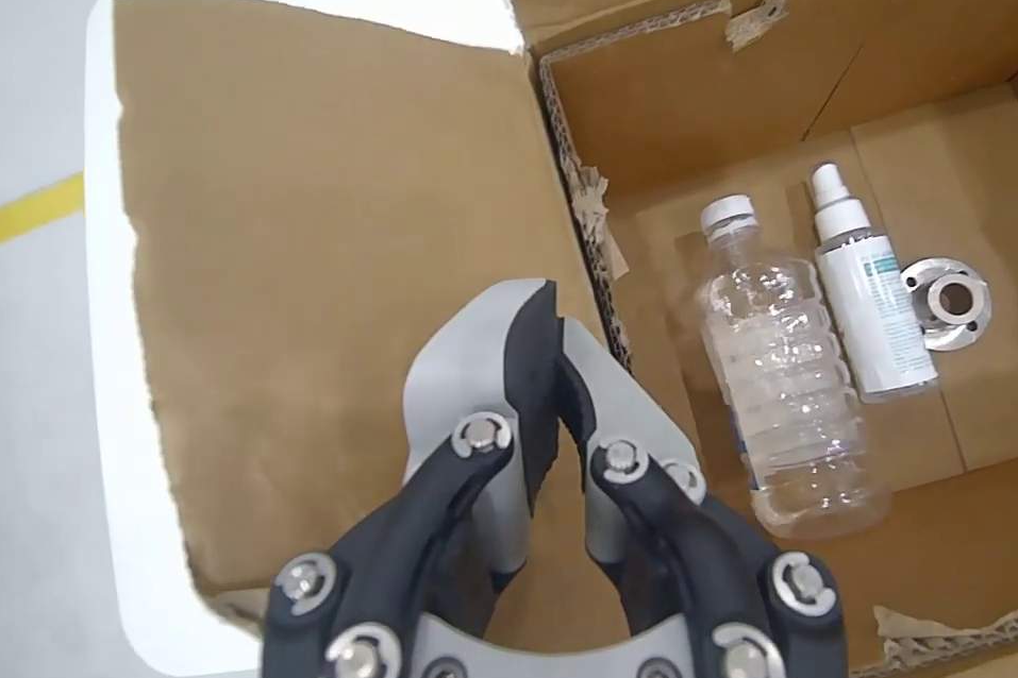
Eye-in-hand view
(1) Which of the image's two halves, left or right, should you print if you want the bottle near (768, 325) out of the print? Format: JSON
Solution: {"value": "left"}
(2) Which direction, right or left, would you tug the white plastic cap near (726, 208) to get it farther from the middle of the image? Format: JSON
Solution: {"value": "right"}
